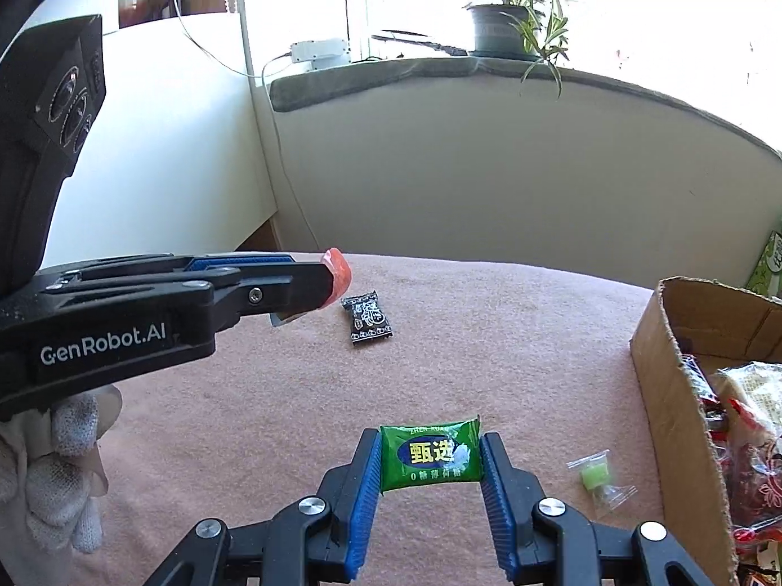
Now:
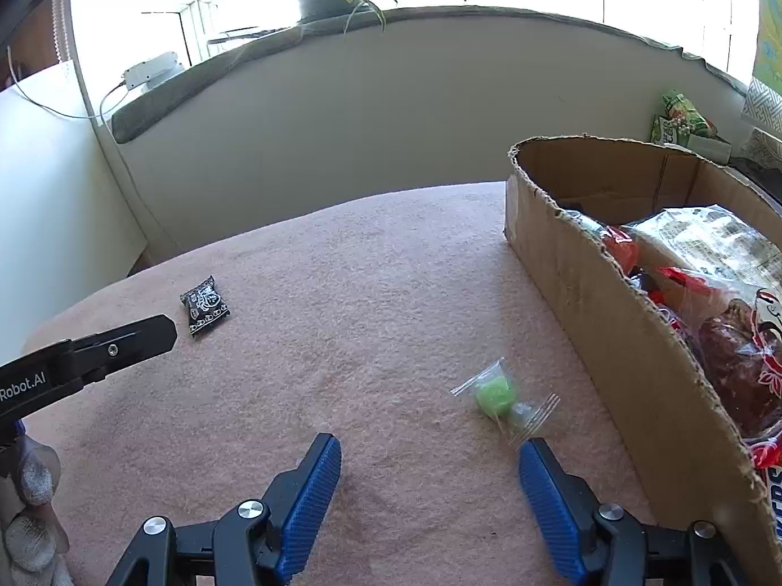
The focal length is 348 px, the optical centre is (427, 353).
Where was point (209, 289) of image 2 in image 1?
[374, 305]
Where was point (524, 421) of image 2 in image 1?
[609, 499]
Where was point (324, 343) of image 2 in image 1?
[476, 394]
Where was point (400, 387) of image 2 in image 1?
[530, 449]
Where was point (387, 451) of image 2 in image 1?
hidden
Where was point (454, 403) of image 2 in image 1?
[565, 473]
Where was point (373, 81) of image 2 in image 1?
[532, 134]
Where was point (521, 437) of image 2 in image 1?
[605, 509]
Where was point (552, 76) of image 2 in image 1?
[691, 173]
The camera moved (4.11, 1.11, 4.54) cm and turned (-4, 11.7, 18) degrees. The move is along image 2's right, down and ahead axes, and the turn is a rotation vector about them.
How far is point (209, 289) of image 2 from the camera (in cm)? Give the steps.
Match in image 1: (374, 305)
Lens distortion: too large to triangulate
Depth ≈ 18.9 cm
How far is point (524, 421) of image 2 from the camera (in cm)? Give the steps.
Match in image 1: (609, 499)
Lens distortion: too large to triangulate
Depth ≈ 12.6 cm
